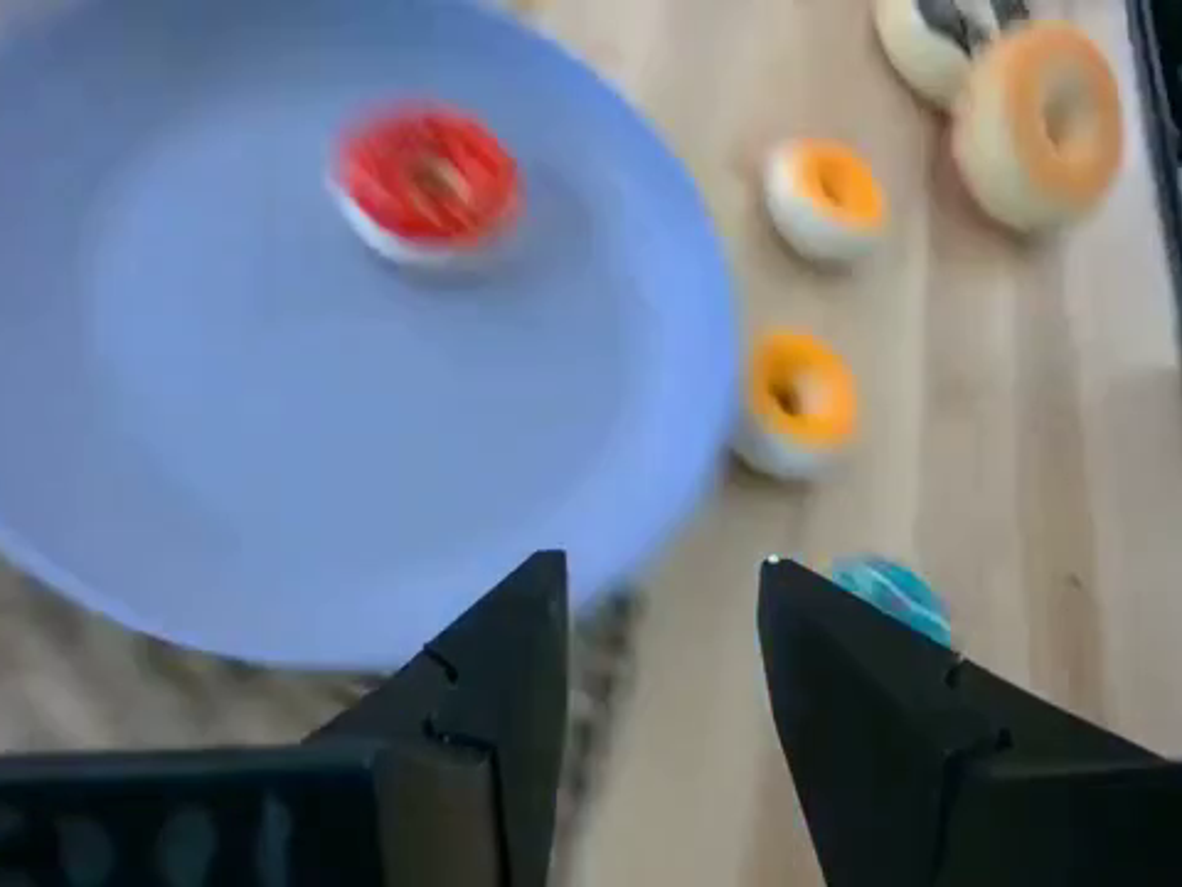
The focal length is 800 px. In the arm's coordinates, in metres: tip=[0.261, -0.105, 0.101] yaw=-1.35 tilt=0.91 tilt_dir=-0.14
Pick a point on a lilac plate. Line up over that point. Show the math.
Lilac plate: at (264, 432)
Going straight down, the gripper lands at: (477, 711)
Error right in the image ~ -0.059 m
Error up in the image ~ 0.060 m
Image right, in the arm's axes = (cos(yaw), sin(yaw)) = (cos(-1.35), sin(-1.35)) = (0.219, -0.976)
Image up, in the arm's axes = (-sin(yaw), cos(yaw)) = (0.976, 0.219)
Move = error right * image right + error up * image up = -0.059 * (0.219, -0.976) + 0.060 * (0.976, 0.219) = (0.046, 0.071) m
Target = tip + move = (0.261, -0.105) + (0.046, 0.071) = (0.307, -0.034) m
Length of the move = sqrt(0.046**2 + 0.071**2) = 0.085 m
Lined up before moving (within 0.02 m)? 0.085 >= 0.02, so no
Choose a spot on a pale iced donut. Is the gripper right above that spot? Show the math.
Pale iced donut: at (1035, 126)
Going straight down, the gripper lands at: (477, 711)
Error right in the image ~ 0.198 m
Error up in the image ~ 0.232 m
Image right, in the arm's axes = (cos(yaw), sin(yaw)) = (cos(-1.35), sin(-1.35)) = (0.219, -0.976)
Image up, in the arm's axes = (-sin(yaw), cos(yaw)) = (0.976, 0.219)
Move = error right * image right + error up * image up = 0.198 * (0.219, -0.976) + 0.232 * (0.976, 0.219) = (0.270, -0.142) m
Target = tip + move = (0.261, -0.105) + (0.270, -0.142) = (0.531, -0.247) m
Length of the move = sqrt(0.270**2 + (-0.142)**2) = 0.305 m
Lined up (within 0.02 m)? 0.305 >= 0.02, so no
